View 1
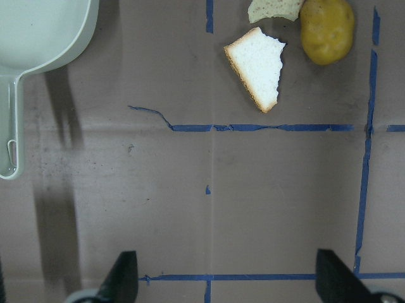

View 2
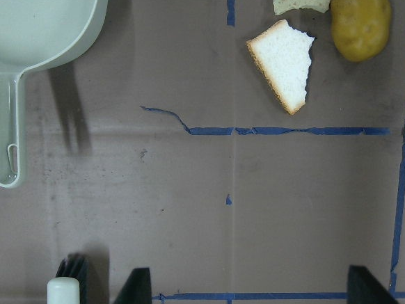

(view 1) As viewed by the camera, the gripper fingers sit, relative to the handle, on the right.
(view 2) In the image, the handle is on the left.
